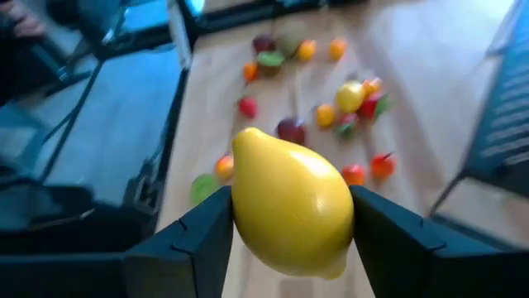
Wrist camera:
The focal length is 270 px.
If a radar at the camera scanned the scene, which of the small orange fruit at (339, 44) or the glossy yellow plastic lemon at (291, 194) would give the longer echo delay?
the small orange fruit
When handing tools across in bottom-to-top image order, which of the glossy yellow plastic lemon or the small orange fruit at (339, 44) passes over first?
the glossy yellow plastic lemon
